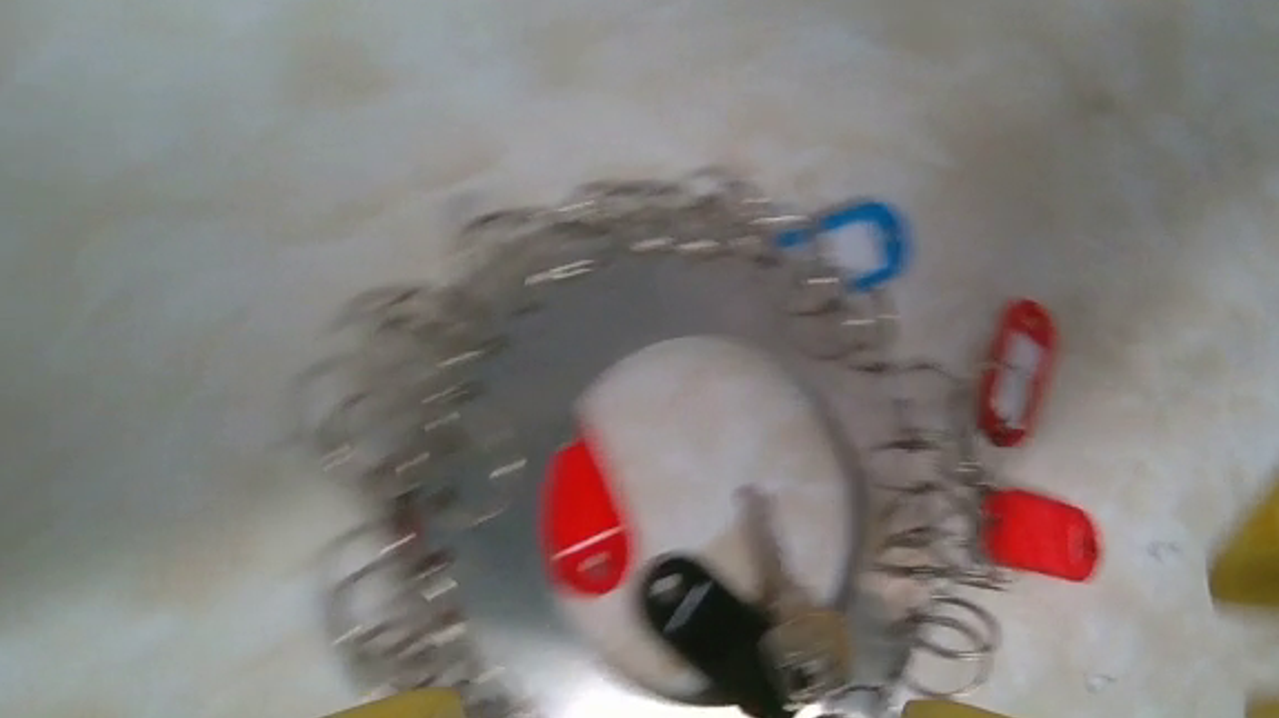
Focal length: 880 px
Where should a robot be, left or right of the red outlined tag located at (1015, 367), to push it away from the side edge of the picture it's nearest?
right
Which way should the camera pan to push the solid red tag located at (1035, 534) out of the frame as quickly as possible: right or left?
left
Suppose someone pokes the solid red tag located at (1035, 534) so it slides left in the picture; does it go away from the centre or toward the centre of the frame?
toward the centre
